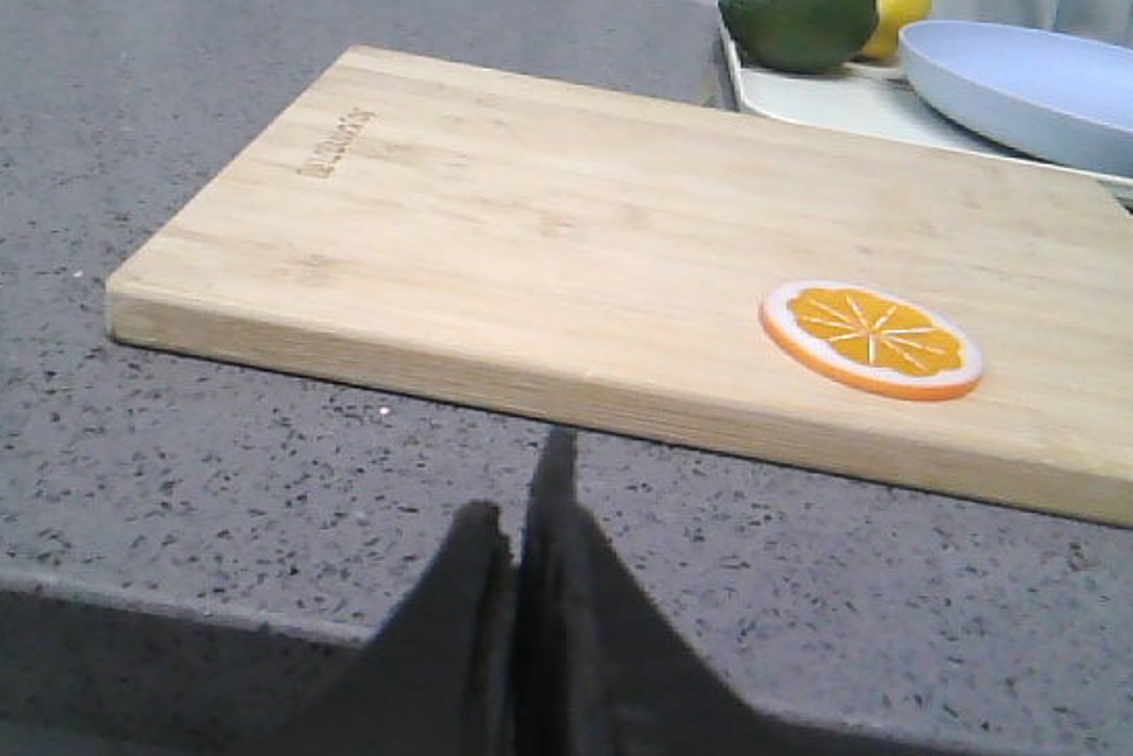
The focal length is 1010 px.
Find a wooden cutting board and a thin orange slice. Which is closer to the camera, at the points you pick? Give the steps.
Wooden cutting board: at (447, 231), depth ≈ 30.0 cm
Thin orange slice: at (868, 339), depth ≈ 27.1 cm
Comparison: 27.1 < 30.0
Answer: thin orange slice
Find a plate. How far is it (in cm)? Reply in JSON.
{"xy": [1042, 82], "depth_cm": 62.7}
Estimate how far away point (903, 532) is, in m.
0.23
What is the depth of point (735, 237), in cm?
33.0
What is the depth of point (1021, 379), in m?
0.28
